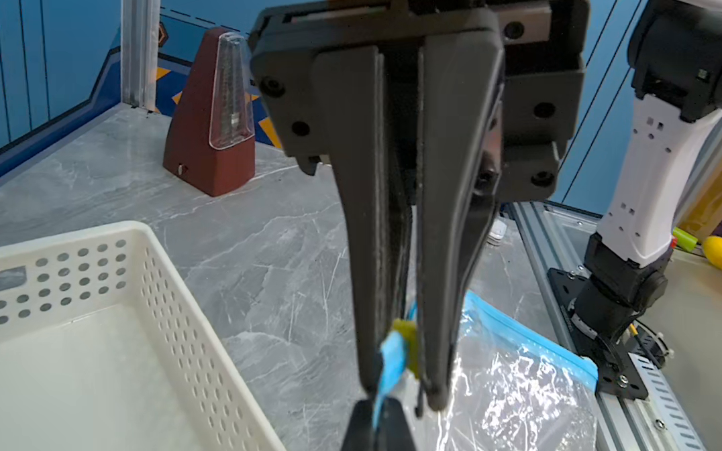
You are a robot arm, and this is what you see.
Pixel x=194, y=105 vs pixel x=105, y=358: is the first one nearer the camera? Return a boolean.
False
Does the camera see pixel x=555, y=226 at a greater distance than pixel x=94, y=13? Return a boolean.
True
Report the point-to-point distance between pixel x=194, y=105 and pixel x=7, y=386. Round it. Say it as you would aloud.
Thirty-five centimetres.
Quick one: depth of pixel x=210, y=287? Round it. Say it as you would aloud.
Fifty-one centimetres.
